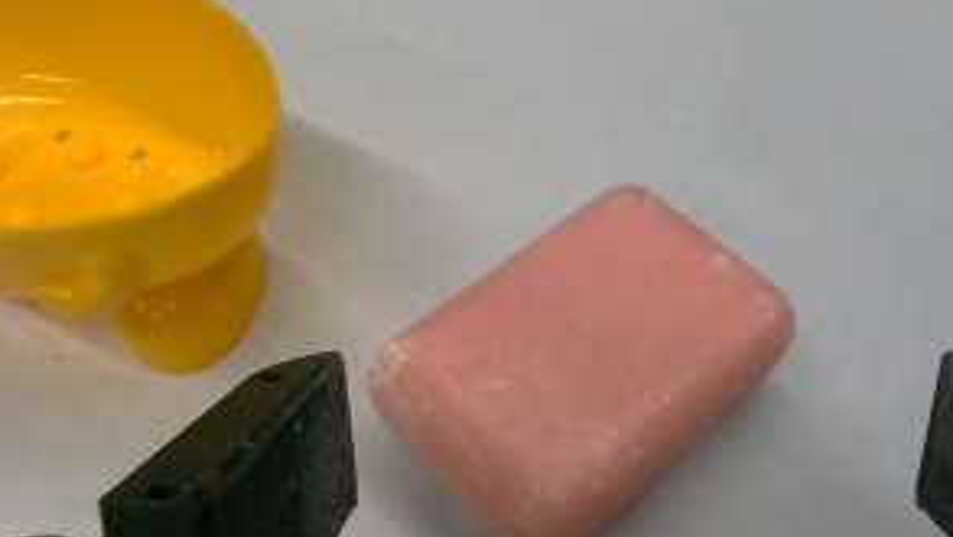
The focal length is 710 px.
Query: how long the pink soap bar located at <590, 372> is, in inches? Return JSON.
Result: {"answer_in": 3}
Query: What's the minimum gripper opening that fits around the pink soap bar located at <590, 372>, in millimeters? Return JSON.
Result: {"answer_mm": 52}
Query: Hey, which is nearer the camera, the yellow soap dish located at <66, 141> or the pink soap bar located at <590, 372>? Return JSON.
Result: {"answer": "pink soap bar"}
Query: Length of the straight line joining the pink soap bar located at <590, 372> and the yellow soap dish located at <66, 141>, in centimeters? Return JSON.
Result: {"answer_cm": 14}
